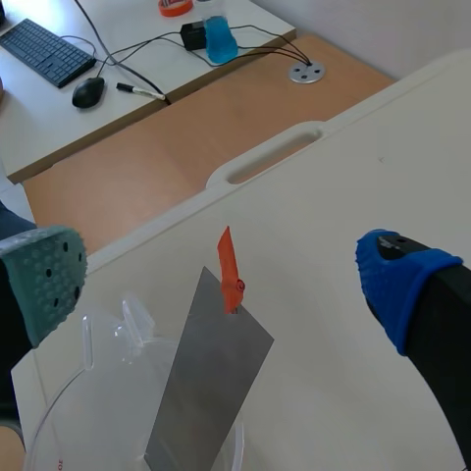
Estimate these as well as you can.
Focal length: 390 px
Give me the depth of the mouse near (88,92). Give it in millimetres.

The camera is 816 mm from the mouse near (88,92).

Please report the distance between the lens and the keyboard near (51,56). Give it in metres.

The camera is 0.945 m from the keyboard near (51,56).

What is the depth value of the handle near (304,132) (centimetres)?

37.5 cm or so.

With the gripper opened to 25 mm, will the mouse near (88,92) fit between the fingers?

no

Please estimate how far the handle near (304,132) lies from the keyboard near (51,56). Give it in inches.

Around 34.2 in, point to point.

